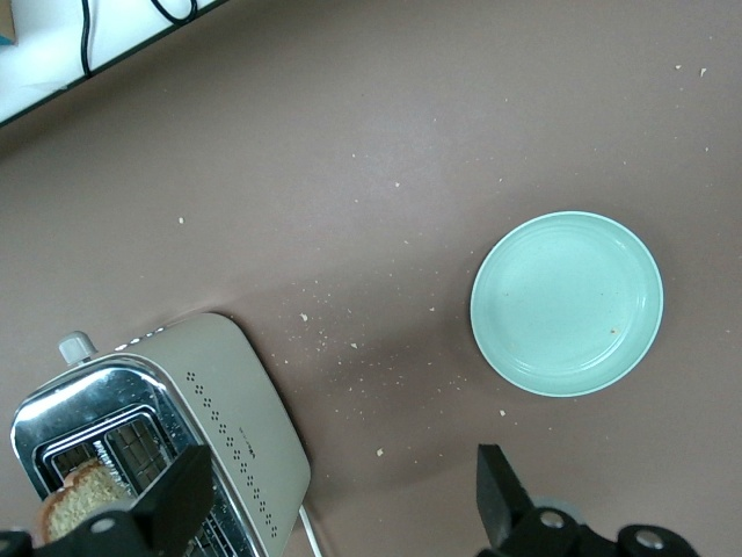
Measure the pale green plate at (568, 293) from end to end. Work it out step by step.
Physical span ≈ 19.9 cm
Edges: (471, 304), (662, 304)
Span in the image = 662 − 471 = 191 px
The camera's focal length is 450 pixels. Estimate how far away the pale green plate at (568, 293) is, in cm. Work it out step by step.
Depth = focal length × physical span ÷ span in the image = 450 × 19.9 ÷ 191 = 46.9 cm
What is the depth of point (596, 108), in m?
0.46
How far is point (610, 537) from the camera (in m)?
0.51
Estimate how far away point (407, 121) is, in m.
0.47
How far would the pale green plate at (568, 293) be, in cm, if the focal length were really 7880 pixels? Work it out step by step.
Depth = focal length × physical span ÷ span in the image = 7880 × 19.9 ÷ 191 = 821.0 cm
